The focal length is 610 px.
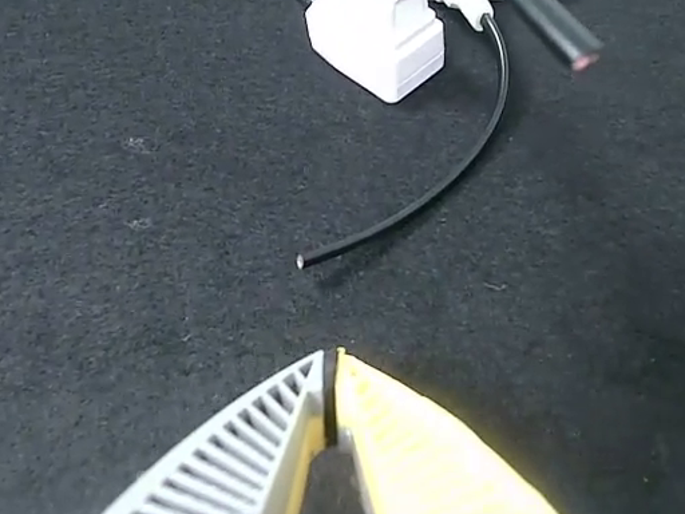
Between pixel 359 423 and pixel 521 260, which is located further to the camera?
pixel 521 260

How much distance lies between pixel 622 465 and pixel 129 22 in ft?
0.81

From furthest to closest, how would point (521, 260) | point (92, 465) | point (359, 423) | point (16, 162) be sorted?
point (16, 162) → point (521, 260) → point (92, 465) → point (359, 423)

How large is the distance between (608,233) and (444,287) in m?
0.05

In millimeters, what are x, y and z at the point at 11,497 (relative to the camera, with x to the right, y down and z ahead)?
(-79, 57, 146)

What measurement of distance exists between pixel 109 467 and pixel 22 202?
0.10 metres

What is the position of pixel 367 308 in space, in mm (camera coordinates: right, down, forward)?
(7, 14, 169)

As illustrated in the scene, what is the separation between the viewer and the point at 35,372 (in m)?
0.17

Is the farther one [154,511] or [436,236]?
[436,236]

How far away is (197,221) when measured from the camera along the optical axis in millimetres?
193

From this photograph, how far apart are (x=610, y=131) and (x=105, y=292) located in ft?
0.55

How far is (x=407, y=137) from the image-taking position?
0.680 feet

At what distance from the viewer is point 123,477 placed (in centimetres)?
14.6

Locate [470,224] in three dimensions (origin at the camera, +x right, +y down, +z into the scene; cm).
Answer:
(3.9, -1.0, 18.4)

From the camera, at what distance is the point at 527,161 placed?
0.20 m

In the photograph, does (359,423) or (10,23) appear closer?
(359,423)

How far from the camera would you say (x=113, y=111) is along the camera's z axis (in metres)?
0.23

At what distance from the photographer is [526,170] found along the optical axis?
19.5 centimetres

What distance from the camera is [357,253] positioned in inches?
7.07

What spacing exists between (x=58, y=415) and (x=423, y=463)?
4.18 inches

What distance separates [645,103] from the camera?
0.21 meters

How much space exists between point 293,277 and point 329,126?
2.51 inches

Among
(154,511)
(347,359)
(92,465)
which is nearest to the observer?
(154,511)
